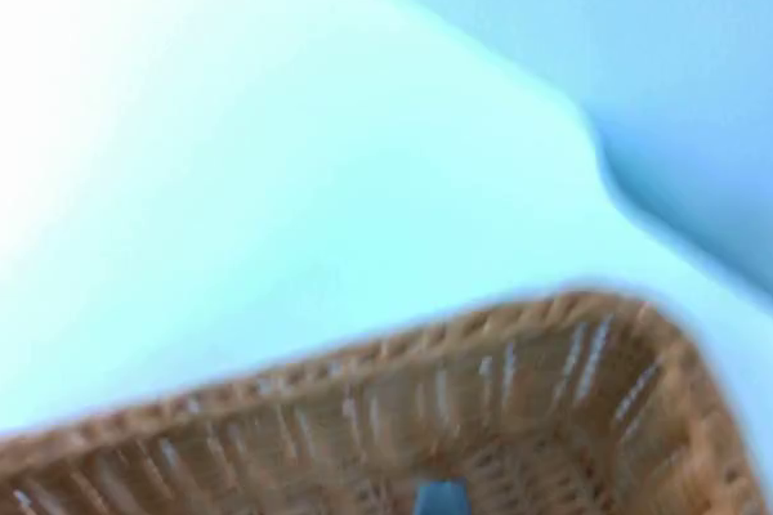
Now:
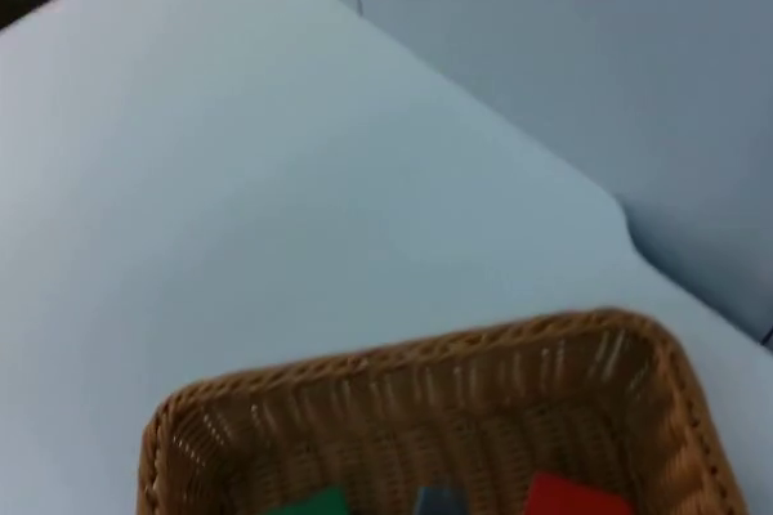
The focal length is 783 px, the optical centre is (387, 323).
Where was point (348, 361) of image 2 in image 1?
[162, 407]
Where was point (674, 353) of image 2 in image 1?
[689, 355]
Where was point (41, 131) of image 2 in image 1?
out of view
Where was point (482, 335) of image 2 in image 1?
[382, 344]
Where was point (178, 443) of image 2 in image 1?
out of view
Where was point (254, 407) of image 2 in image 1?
[19, 494]
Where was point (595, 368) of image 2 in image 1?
[564, 387]
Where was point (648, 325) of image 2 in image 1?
[645, 310]
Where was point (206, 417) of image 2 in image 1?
out of view
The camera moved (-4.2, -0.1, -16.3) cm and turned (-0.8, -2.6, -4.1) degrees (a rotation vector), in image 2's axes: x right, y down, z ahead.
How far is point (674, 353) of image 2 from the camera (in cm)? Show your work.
Match in image 1: (689, 355)
Lens distortion: small
With the camera's turn undone = (689, 355) rotated by (0.8, 2.6, 4.1) degrees = (728, 368)
Disparity in x = 728 − 674 = 54 px
Pixels from centre = 728 − 387 = 341 px
Depth = (focal length × move right − pixels from centre × move ahead) / disparity = (783 × (-4.2) − 341 × (-16.3)) / 54 = (-3288.6 − (-5558.3)) / 54 = 2269.7 / 54 = 42.0 cm
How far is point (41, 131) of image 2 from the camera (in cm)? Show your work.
Match in image 1: out of view, so can't triangulate
Estimated depth ≈ 61.3 cm
